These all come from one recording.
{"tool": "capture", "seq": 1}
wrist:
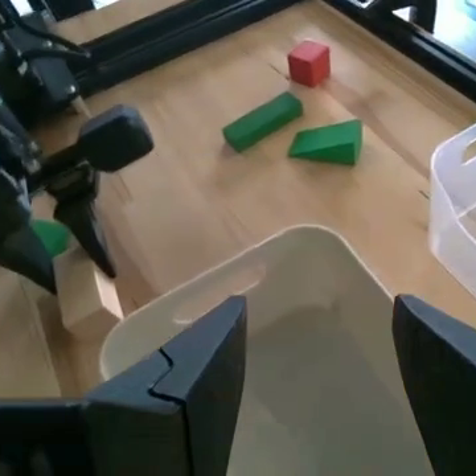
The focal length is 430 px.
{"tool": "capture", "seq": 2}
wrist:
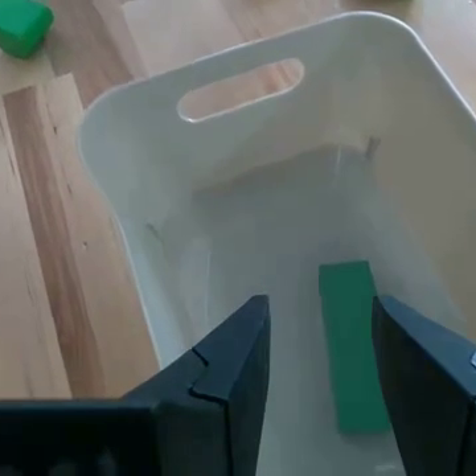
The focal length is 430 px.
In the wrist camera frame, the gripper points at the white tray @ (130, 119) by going up.
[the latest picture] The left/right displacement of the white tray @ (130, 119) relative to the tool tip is 7.3 cm left.
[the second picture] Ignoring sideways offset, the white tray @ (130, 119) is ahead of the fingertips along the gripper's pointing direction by 8.3 cm.
